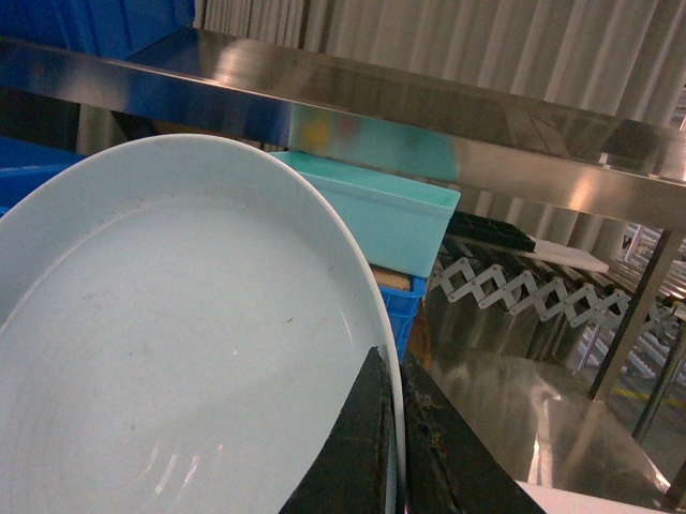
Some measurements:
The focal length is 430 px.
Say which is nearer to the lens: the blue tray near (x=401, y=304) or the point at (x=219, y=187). the point at (x=219, y=187)
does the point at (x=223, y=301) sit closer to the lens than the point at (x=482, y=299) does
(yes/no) yes
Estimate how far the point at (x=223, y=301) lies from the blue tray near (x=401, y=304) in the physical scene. 45 centimetres
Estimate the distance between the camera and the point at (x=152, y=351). 13 centimetres
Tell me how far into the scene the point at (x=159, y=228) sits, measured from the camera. 14 centimetres
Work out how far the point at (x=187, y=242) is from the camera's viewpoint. 14 centimetres
